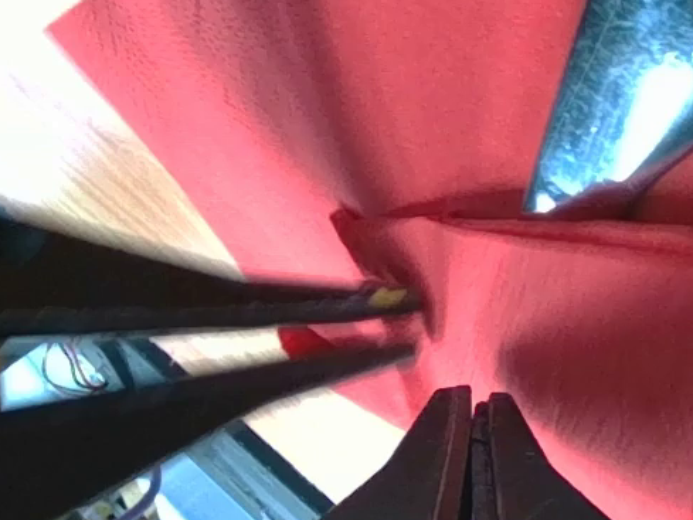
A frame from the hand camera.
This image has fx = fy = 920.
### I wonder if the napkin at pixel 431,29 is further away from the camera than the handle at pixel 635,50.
Yes

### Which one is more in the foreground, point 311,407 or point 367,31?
Point 367,31

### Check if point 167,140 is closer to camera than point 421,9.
No

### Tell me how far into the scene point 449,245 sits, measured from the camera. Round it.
0.15 m

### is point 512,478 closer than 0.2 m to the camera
Yes

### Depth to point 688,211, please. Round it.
0.11 m

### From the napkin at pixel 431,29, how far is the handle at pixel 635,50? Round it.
0.03 m

